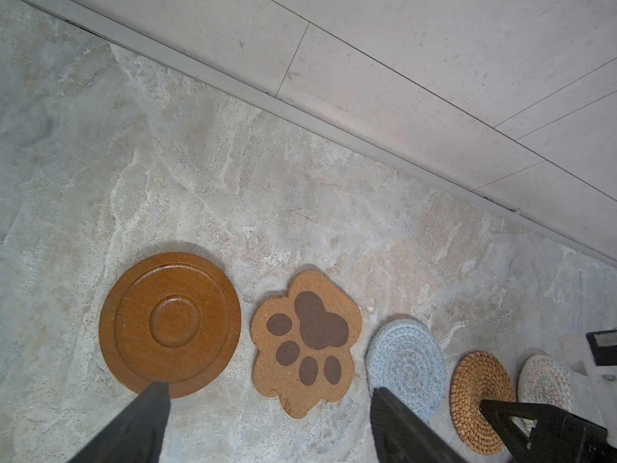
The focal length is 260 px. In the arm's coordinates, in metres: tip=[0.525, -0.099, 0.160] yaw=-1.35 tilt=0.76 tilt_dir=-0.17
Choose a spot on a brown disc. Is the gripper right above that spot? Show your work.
Brown disc: at (171, 317)
Going straight down, the gripper lands at: (218, 340)
Error right in the picture ≈ -0.040 m
Error up in the picture ≈ 0.019 m
Picture right, in the arm's axes = (cos(yaw), sin(yaw)) = (cos(-1.35), sin(-1.35)) = (0.219, -0.976)
Picture up, in the arm's axes = (-sin(yaw), cos(yaw)) = (0.976, 0.219)
Move = error right · picture right + error up · picture up = -0.040 · (0.219, -0.976) + 0.019 · (0.976, 0.219) = (0.010, 0.043) m
Target = tip + move = (0.525, -0.099) + (0.010, 0.043) = (0.535, -0.056) m
Length of the move = √(0.010² + 0.043²) = 0.044 m
Lined up (within 0.02 m)? 0.044 ≥ 0.02, so no
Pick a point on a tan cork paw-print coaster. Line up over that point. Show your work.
Tan cork paw-print coaster: at (304, 328)
Going straight down, the gripper lands at: (218, 340)
Error right in the picture ≈ 0.084 m
Error up in the picture ≈ 0.007 m
Picture right, in the arm's axes = (cos(yaw), sin(yaw)) = (cos(-1.35), sin(-1.35)) = (0.219, -0.976)
Picture up, in the arm's axes = (-sin(yaw), cos(yaw)) = (0.976, 0.219)
Move = error right · picture right + error up · picture up = 0.084 · (0.219, -0.976) + 0.007 · (0.976, 0.219) = (0.025, -0.080) m
Target = tip + move = (0.525, -0.099) + (0.025, -0.080) = (0.550, -0.179) m
Length of the move = √(0.025² + (-0.080)²) = 0.084 m
Lined up before the move (within 0.02 m)? 0.084 ≥ 0.02, so no
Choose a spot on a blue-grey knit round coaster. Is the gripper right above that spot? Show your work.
Blue-grey knit round coaster: at (405, 362)
Going straight down, the gripper lands at: (218, 340)
Error right in the picture ≈ 0.205 m
Error up in the picture ≈ -0.031 m
Picture right, in the arm's axes = (cos(yaw), sin(yaw)) = (cos(-1.35), sin(-1.35)) = (0.219, -0.976)
Picture up, in the arm's axes = (-sin(yaw), cos(yaw)) = (0.976, 0.219)
Move = error right · picture right + error up · picture up = 0.205 · (0.219, -0.976) + (-0.031) · (0.976, 0.219) = (0.015, -0.207) m
Target = tip + move = (0.525, -0.099) + (0.015, -0.207) = (0.540, -0.306) m
Length of the move = √(0.015² + (-0.207)²) = 0.208 m
Lined up (within 0.02 m)? 0.208 ≥ 0.02, so no
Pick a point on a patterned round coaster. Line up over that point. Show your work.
Patterned round coaster: at (482, 381)
Going straight down, the gripper lands at: (218, 340)
Error right in the picture ≈ 0.326 m
Error up in the picture ≈ -0.060 m
Picture right, in the arm's axes = (cos(yaw), sin(yaw)) = (cos(-1.35), sin(-1.35)) = (0.219, -0.976)
Picture up, in the arm's axes = (-sin(yaw), cos(yaw)) = (0.976, 0.219)
Move = error right · picture right + error up · picture up = 0.326 · (0.219, -0.976) + (-0.060) · (0.976, 0.219) = (0.013, -0.331) m
Target = tip + move = (0.525, -0.099) + (0.013, -0.331) = (0.538, -0.430) m
Length of the move = √(0.013² + (-0.331)²) = 0.331 m
Lined up before the move (within 0.02 m)? 0.331 ≥ 0.02, so no
